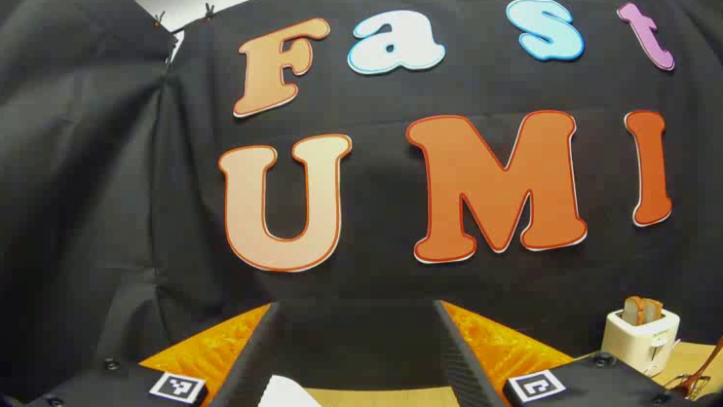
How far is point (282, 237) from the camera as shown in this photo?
0.640 m

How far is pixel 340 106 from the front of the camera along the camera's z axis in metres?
0.653

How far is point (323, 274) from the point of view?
0.610 meters

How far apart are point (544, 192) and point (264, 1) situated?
1112 millimetres

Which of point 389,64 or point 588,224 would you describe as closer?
point 588,224

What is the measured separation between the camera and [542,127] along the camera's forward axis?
53.9 cm

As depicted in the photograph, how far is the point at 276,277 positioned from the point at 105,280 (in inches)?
18.21

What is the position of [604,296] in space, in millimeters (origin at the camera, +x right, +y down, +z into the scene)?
(523, 247, 495)

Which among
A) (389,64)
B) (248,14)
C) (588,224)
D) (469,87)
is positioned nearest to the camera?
(588,224)

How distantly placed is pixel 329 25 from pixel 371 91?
1.041 ft

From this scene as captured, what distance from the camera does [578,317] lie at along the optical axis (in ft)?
1.673

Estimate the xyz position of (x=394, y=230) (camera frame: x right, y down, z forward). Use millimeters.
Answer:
(62, 59, 587)

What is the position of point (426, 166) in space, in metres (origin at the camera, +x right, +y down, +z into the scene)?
(0.123, -0.077, 0.576)

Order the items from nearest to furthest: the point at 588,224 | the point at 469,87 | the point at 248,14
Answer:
the point at 588,224, the point at 469,87, the point at 248,14

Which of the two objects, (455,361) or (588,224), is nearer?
(455,361)

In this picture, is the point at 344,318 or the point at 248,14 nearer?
the point at 344,318

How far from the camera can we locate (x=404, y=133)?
23.42 inches

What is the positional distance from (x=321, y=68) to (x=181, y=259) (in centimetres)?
67.4

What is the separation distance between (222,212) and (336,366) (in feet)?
1.637

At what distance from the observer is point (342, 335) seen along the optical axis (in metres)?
0.607

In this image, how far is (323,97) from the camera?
673 mm

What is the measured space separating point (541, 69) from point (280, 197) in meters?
0.674

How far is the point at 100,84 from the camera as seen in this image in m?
0.601
